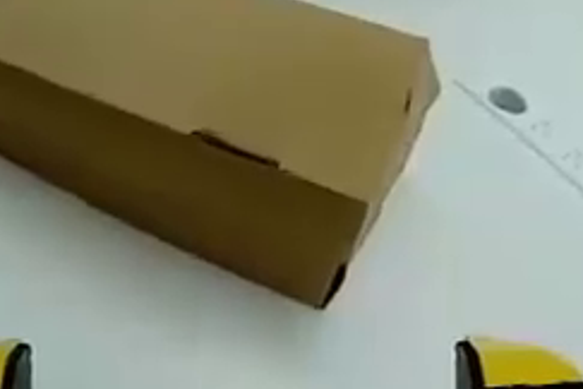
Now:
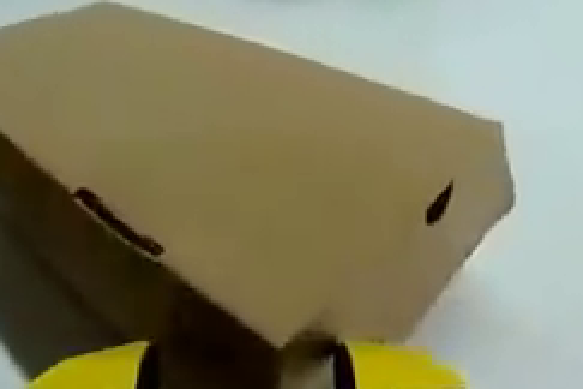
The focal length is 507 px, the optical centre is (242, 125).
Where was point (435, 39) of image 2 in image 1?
hidden
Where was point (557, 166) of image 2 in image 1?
hidden
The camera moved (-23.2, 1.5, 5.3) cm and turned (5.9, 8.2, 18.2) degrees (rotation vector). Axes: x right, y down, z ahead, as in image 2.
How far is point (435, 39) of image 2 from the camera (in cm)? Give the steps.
Match in image 1: hidden, so can't triangulate
Depth by eye: about 47.5 cm
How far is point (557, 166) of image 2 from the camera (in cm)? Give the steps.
Match in image 1: hidden, so can't triangulate
Depth by eye: about 30.2 cm
